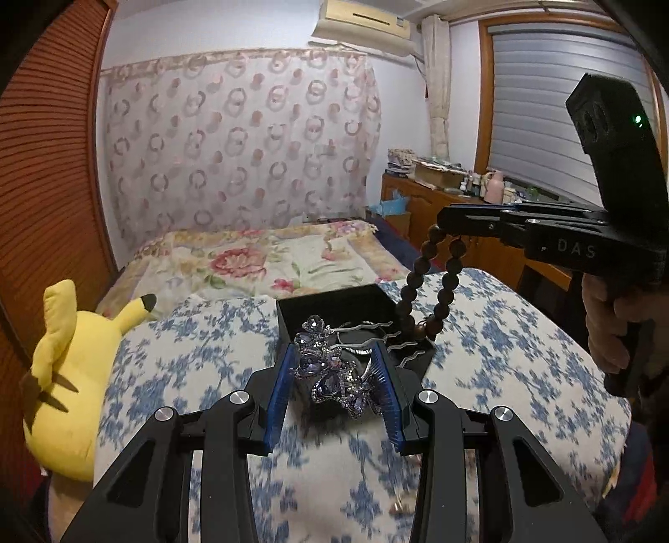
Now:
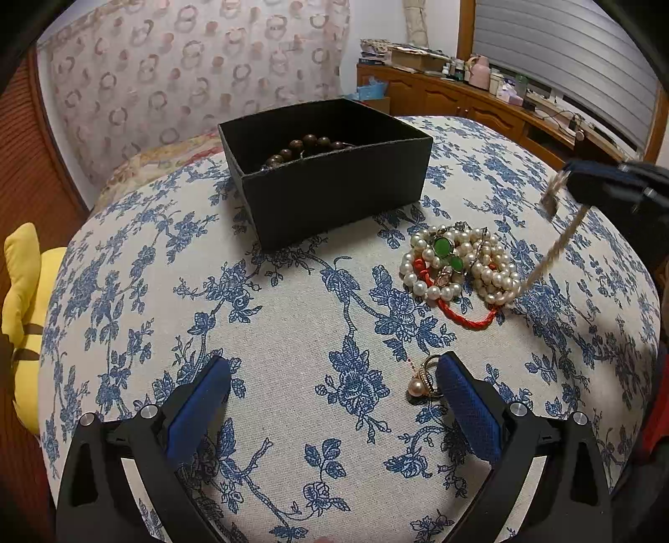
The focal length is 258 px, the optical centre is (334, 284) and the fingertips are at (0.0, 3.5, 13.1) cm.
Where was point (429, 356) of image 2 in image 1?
[408, 495]
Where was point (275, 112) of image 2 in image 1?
[323, 296]
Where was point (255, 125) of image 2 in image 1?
[306, 304]
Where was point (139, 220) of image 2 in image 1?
[199, 355]
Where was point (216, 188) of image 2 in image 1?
[268, 348]
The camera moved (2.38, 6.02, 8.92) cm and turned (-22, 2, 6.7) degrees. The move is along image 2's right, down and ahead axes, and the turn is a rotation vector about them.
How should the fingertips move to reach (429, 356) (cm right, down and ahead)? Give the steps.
In image 1: (408, 495)
Lens distortion: too large to triangulate
Depth by eye ≈ 11.7 cm
Right of the camera ≈ 4.7 cm
Down from the camera ≈ 3.5 cm
From the fingertips = (right, down, depth) − fingertips = (4.7, 3.5, 11.7) − (0.0, 3.5, 13.1) = (4.7, 0.0, -1.4) cm
Is that point where the fingertips would close? maybe
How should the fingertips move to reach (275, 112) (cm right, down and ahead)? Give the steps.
In image 1: (323, 296)
Lens distortion: too large to triangulate
Depth by eye ≈ 19.2 cm
Right of the camera ≈ -5.3 cm
Down from the camera ≈ -15.6 cm
From the fingertips = (right, down, depth) − fingertips = (-5.3, -15.6, 19.2) − (0.0, 3.5, 13.1) = (-5.3, -19.1, 6.1) cm
Is that point where the fingertips would close? no
